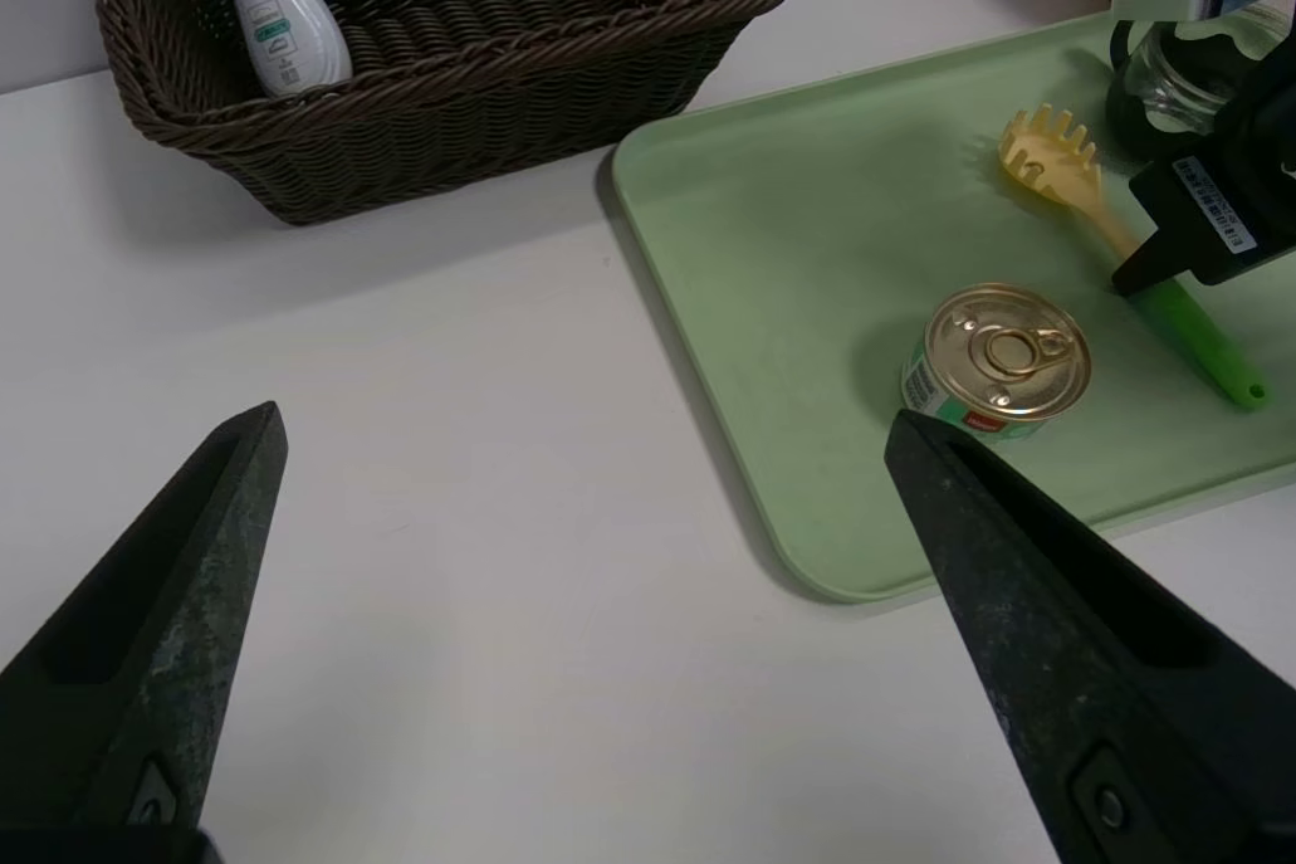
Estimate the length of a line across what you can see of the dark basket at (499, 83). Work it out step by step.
Physical size ≈ 26.4 cm
Opposite edges: (127, 112), (675, 112)
Apparent size = 675 - 127 = 548 px
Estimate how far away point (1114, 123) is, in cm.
41.5
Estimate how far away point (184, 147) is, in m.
0.321
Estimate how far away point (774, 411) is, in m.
0.363
